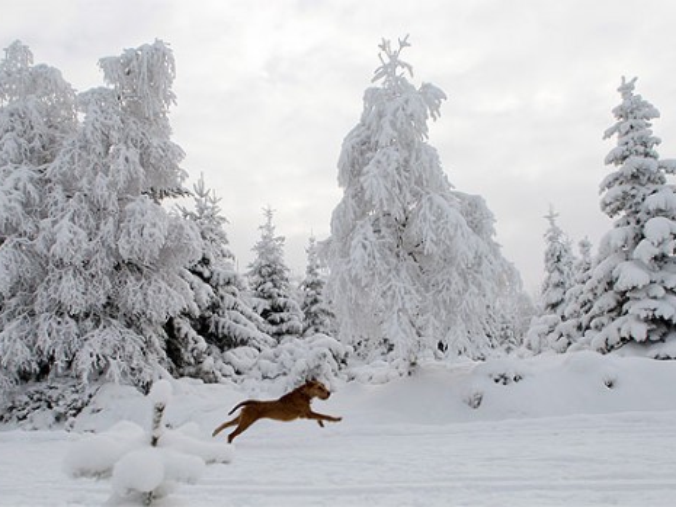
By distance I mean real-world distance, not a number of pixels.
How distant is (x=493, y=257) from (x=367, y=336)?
4437 mm

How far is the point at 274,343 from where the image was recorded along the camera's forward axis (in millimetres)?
24029

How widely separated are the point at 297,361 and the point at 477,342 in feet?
16.9

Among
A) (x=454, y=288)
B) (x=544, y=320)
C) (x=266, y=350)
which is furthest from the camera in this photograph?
(x=544, y=320)

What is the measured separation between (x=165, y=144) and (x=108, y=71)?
2730 mm

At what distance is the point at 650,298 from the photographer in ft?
53.7

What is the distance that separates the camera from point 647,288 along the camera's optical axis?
647 inches

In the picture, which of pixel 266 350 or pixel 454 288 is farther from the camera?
pixel 266 350

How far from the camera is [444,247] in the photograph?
14617 millimetres

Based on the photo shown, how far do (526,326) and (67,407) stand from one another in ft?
238

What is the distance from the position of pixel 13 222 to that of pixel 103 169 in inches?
111

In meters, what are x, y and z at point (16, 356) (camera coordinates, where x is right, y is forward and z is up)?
(-8.38, 13.71, -2.69)

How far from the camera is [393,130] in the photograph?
50.5 ft

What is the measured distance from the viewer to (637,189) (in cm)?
1740

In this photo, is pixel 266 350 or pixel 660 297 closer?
pixel 660 297

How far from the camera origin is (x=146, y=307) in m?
15.2

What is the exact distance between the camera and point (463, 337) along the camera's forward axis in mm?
14579

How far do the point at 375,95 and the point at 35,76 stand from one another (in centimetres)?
1060

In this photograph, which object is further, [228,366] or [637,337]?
[228,366]

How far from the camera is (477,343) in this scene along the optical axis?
49.8 feet

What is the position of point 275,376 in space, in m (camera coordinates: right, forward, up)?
(-1.89, 16.05, -3.74)

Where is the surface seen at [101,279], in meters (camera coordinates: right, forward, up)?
(-6.84, 15.22, -0.76)

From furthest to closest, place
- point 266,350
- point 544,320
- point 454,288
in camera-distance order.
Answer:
point 544,320, point 266,350, point 454,288
